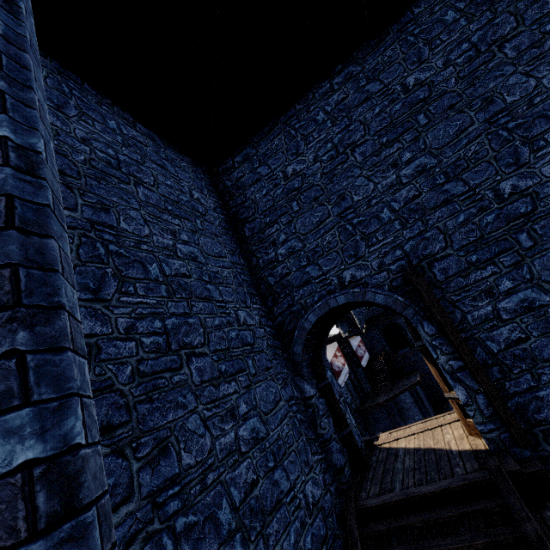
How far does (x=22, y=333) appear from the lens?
1022mm

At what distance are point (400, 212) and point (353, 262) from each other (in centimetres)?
152

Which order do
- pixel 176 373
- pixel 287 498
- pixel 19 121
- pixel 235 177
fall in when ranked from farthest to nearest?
1. pixel 235 177
2. pixel 287 498
3. pixel 176 373
4. pixel 19 121

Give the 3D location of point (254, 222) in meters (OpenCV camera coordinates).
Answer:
(-0.59, -1.55, 8.09)

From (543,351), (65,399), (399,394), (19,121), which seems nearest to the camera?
(65,399)

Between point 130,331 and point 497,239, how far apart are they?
21.9 feet

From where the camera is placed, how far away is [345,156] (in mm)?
7098

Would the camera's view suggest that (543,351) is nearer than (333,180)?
Yes

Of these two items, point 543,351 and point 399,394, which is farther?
point 399,394

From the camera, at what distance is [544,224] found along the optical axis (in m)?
5.12

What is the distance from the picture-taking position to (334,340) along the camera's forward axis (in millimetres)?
18562

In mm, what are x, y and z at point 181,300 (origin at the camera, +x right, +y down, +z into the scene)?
(-1589, 432, 4688)

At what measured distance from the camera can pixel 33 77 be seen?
1.78 metres

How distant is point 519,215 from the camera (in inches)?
209

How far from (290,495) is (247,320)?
3200mm

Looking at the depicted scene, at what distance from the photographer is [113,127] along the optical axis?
561cm

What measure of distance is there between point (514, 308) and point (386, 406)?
79.8 ft

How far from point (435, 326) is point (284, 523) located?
4.39 metres

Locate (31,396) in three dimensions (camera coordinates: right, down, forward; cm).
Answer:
(-85, 42, 95)

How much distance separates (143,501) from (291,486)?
282cm

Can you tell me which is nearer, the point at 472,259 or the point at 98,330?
the point at 98,330

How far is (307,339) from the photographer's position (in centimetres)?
689

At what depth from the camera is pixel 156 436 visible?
124 inches
